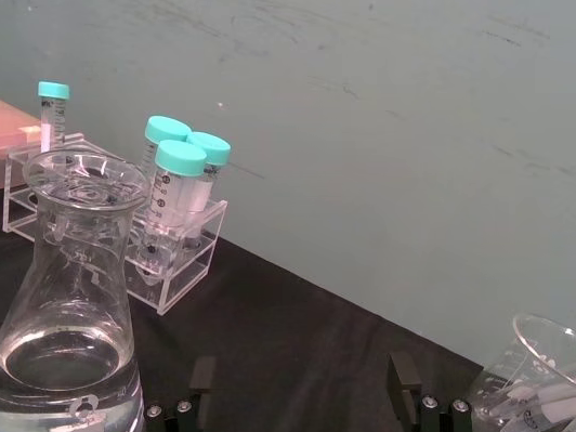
**Question:** What's the distance from my viewpoint to the spot at 237,112?
**Answer:** The depth is 695 millimeters.

**Question:** What's the distance from my viewpoint to the spot at 175,309?
**Answer:** The depth is 337 millimeters.

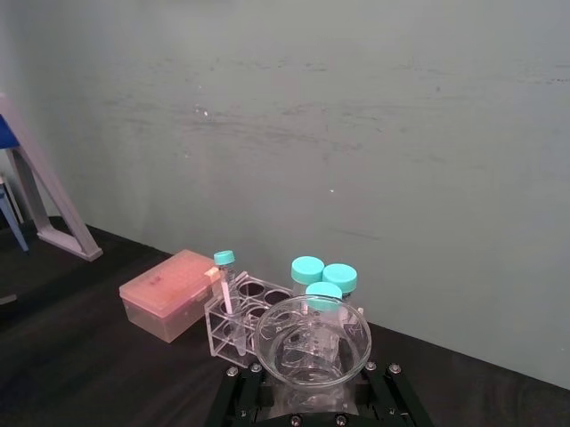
**Question:** What's the distance from my viewpoint to the spot at 101,52?
**Answer:** The depth is 913 millimeters.

**Question:** What's the distance from my viewpoint to the spot at 164,181?
**Answer:** The depth is 987 millimeters.

